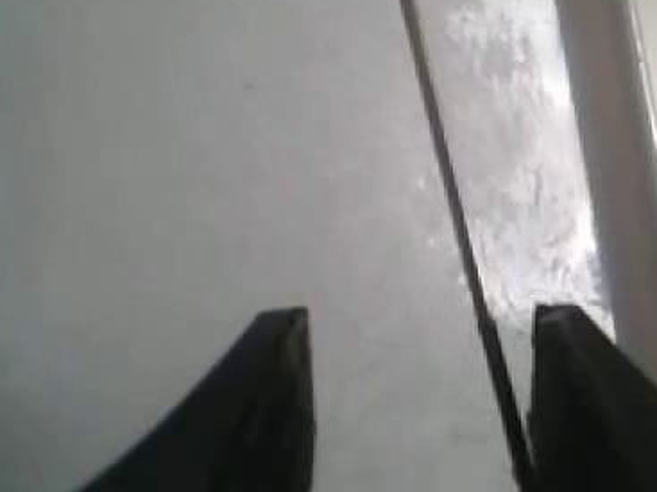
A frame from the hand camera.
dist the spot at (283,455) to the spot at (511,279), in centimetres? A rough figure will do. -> Roughly 9 centimetres in a straight line.
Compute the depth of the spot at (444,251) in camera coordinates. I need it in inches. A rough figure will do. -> About 7 inches from the camera.
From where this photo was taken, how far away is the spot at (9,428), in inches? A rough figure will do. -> Looks like 5 inches.
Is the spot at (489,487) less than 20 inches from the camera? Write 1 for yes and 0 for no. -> 1
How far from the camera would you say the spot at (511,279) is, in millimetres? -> 190 millimetres, roughly.
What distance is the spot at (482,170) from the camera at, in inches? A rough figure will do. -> It's about 7 inches away.
